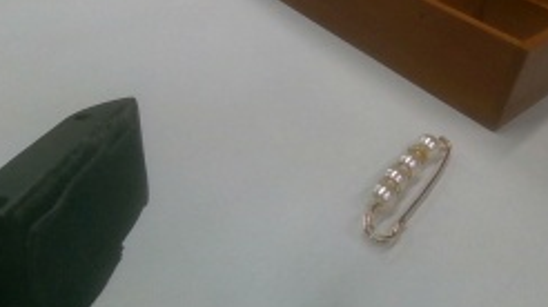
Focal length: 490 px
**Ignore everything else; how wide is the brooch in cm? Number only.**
2.0

